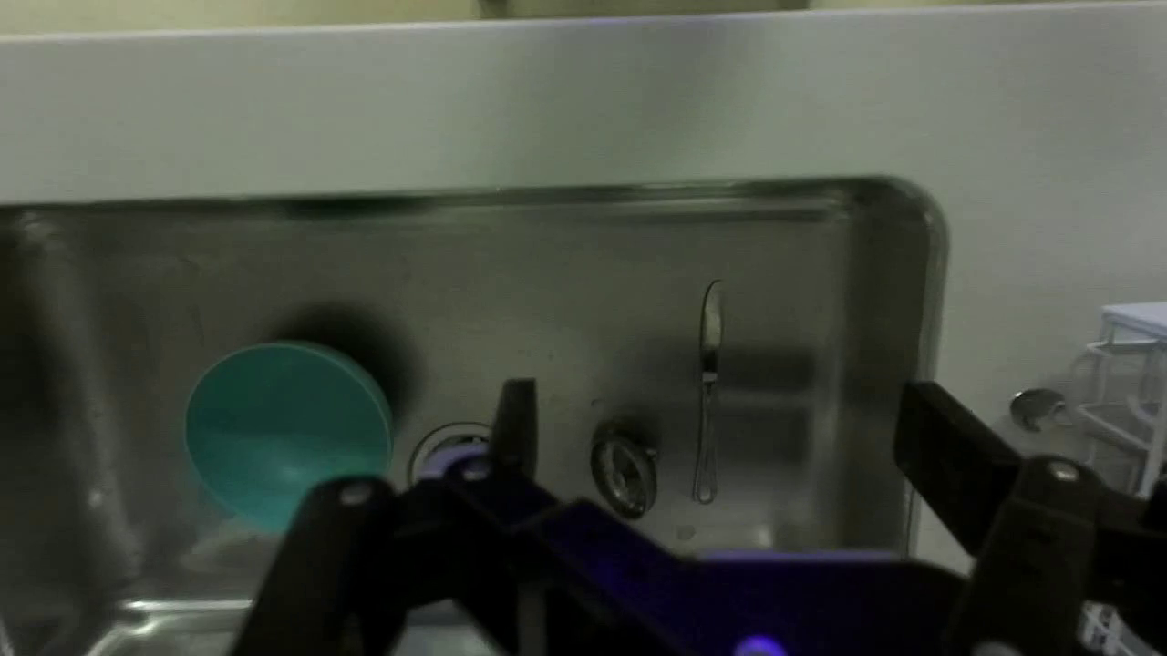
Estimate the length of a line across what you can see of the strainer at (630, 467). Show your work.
Actual size ≈ 6.1 cm
Edges: (591, 467), (655, 467)
Apparent size = 655 - 591 = 64 px
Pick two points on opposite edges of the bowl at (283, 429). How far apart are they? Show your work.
Actual size ≈ 18.2 cm
Edges: (199, 476), (370, 376)
Apparent size = sqrt((370 - 199)^2 + (476 - 376)^2) = 198 px
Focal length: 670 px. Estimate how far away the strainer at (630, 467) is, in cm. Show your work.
Distance from the camera = focal length * actual size / apparent size = 670 * 6.1 / 64 = 63.9 cm
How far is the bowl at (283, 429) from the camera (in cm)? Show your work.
Distance from the camera = focal length * actual size / apparent size = 670 * 18.2 / 198 = 61.6 cm
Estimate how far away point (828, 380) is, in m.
0.590
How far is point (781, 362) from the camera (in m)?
0.607
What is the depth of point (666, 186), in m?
0.428
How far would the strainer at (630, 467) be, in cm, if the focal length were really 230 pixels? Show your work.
Distance from the camera = focal length * actual size / apparent size = 230 * 6.1 / 64 = 21.9 cm
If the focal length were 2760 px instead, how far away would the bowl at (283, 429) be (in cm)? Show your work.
Distance from the camera = focal length * actual size / apparent size = 2760 * 18.2 / 198 = 253.7 cm
